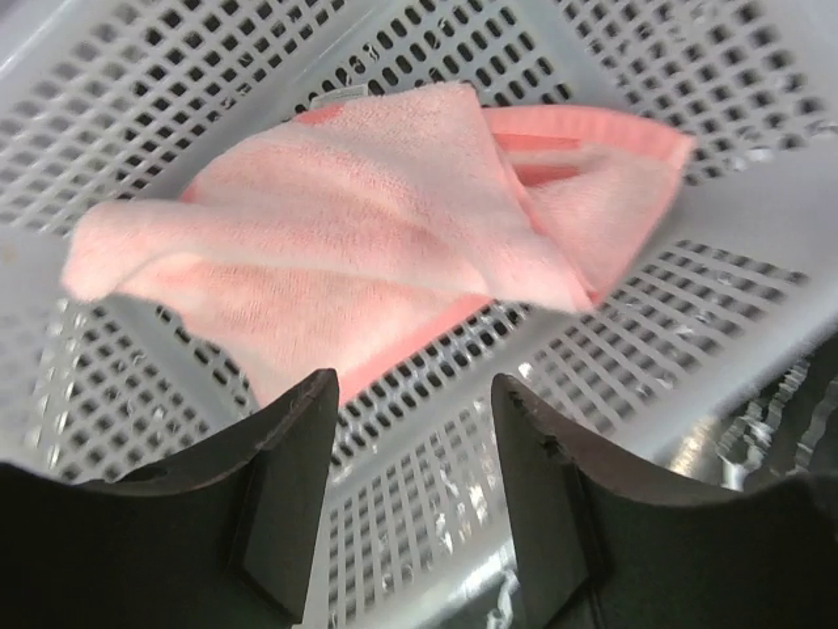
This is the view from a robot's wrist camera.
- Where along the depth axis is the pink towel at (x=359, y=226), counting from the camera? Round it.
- 9in
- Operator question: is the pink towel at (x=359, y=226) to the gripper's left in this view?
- yes
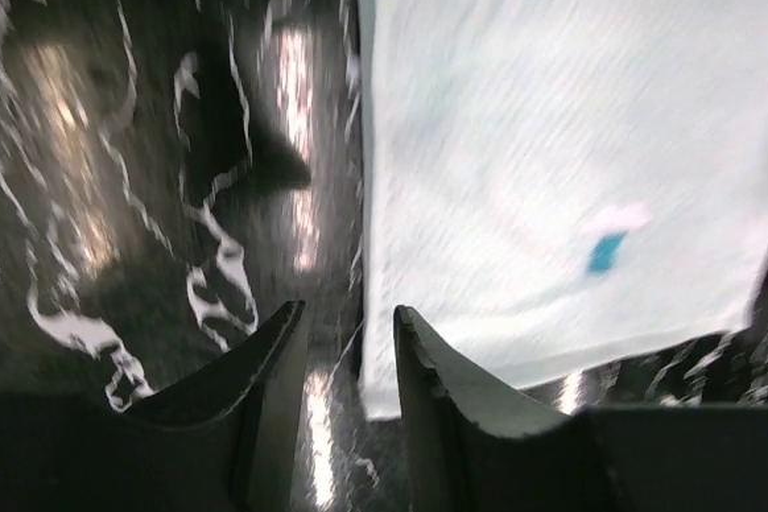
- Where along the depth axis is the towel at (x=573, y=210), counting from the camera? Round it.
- 9in
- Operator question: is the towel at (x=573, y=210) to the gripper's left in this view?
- no
